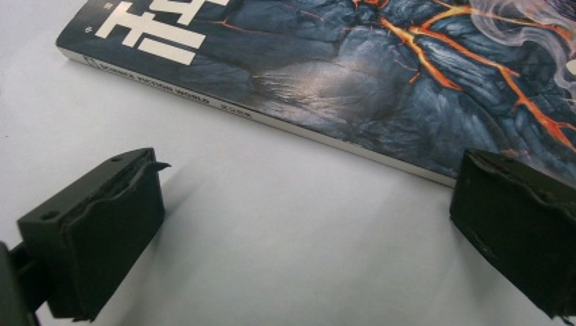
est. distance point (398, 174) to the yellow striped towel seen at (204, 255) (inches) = not in frame
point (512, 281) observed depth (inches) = 2.7
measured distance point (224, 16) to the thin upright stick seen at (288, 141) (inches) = not visible
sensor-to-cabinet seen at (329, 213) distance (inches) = cabinet not found
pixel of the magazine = (353, 75)
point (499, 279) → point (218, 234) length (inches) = 3.2
